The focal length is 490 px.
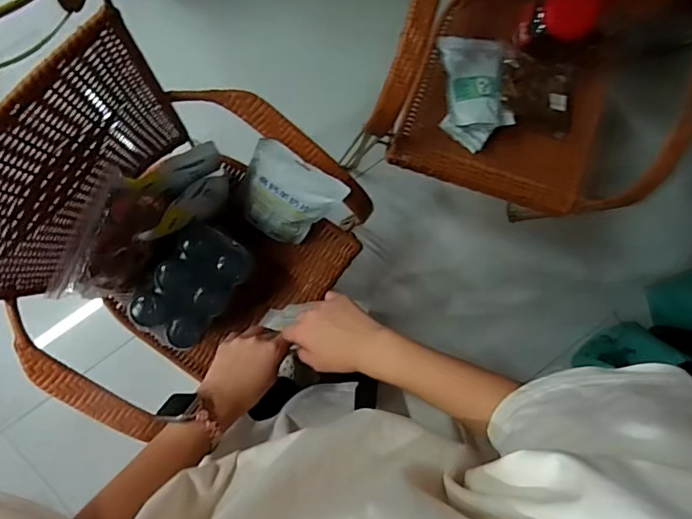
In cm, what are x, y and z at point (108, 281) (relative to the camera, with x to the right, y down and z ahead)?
(-36.7, 3.5, 76.6)

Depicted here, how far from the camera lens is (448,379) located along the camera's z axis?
0.449 meters

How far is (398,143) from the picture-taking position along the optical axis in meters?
1.001

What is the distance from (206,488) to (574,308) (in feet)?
4.624

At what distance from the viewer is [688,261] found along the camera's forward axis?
1.449 metres

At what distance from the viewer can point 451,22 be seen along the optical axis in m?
1.010

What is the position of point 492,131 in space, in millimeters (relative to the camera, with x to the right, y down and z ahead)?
(293, -256, 980)

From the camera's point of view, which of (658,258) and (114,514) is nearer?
(114,514)

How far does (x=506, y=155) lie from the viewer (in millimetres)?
1001

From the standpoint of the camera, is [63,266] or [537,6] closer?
[63,266]

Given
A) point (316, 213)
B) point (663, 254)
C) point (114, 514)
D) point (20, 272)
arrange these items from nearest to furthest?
point (114, 514) < point (20, 272) < point (316, 213) < point (663, 254)

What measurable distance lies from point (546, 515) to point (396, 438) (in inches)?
6.82

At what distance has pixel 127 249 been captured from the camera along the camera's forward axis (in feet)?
2.452

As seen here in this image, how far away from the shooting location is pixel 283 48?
157.0 cm

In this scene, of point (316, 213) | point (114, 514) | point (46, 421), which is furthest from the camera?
point (46, 421)

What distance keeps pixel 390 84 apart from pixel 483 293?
84.9cm

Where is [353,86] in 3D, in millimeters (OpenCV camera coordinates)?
(25, -560, 1602)

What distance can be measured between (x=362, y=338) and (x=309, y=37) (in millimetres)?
1311

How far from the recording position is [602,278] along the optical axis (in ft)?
5.060

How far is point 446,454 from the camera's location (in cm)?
43.5

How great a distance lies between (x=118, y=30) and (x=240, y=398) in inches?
17.24

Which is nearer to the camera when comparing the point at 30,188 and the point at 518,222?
the point at 30,188

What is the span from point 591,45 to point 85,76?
0.937m
